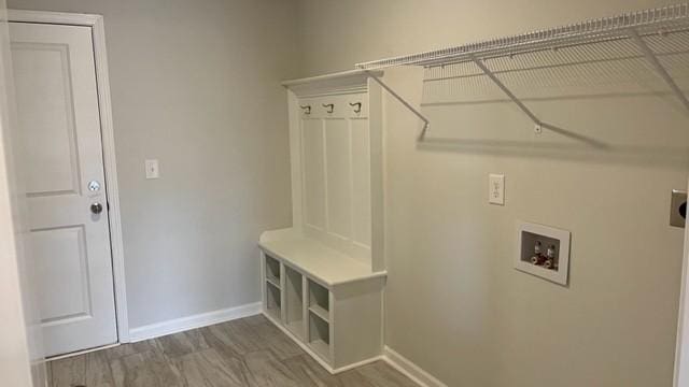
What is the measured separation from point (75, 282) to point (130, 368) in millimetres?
630

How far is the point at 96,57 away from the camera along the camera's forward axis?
9.78 feet

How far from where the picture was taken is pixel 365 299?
2.90 m

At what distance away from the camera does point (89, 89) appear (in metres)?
2.99

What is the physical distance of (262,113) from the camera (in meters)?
3.56

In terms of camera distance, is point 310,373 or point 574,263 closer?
point 574,263

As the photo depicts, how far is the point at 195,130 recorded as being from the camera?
333 cm

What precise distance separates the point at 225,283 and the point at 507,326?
2.09 m

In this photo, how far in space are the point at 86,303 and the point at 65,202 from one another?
0.64 m

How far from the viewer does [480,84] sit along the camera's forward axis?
7.13 feet

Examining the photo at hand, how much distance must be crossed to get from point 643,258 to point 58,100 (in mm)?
2998

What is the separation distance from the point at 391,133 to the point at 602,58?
1235 millimetres

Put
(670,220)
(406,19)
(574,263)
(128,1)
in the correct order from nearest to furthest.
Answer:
1. (670,220)
2. (574,263)
3. (406,19)
4. (128,1)

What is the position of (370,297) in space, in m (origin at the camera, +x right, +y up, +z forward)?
(0.15, -0.60, 2.92)

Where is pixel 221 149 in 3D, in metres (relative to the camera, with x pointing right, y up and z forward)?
(-0.84, 0.30, 3.44)

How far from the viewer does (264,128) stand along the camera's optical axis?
3582 millimetres

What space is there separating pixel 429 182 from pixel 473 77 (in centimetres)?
57

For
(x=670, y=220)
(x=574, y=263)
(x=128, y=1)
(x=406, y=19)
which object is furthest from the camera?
(x=128, y=1)

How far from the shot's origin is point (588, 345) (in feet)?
6.04

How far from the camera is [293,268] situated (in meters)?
3.17

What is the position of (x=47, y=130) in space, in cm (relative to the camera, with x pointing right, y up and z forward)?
(-170, 36, 291)

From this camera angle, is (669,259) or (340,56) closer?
(669,259)
